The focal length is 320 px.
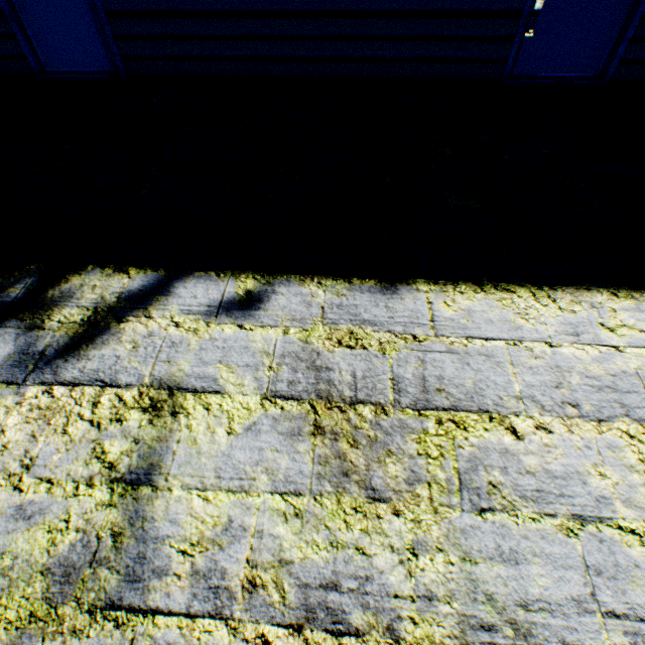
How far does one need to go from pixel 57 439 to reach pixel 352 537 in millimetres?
1287

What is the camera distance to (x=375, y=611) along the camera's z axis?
105 cm

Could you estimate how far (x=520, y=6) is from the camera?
2.91m

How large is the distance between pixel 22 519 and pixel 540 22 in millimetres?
12186

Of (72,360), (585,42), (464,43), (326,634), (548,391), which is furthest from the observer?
(585,42)

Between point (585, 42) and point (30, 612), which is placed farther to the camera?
point (585, 42)

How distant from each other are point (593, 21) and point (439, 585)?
9.47 m

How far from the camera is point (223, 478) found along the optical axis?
1.28m

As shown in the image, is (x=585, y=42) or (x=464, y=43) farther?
(x=585, y=42)

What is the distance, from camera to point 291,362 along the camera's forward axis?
5.15ft

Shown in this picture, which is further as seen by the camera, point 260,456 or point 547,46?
point 547,46

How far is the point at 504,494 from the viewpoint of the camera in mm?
1235

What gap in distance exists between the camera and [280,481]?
1.27 meters

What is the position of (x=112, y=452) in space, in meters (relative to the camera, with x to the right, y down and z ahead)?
(-0.88, 0.54, 1.35)

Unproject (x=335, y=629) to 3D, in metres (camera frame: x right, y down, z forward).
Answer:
(0.04, 0.98, 1.03)

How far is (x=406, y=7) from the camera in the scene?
117 inches

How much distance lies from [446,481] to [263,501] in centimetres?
72

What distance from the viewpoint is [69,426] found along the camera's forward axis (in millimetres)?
1409

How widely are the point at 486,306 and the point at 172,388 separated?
5.39ft

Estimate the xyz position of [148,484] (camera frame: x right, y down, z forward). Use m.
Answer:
(-0.69, 0.64, 1.28)

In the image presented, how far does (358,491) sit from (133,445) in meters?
0.95

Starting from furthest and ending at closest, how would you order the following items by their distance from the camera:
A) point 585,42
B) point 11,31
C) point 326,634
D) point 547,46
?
point 547,46 → point 585,42 → point 11,31 → point 326,634

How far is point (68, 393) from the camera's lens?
4.91ft
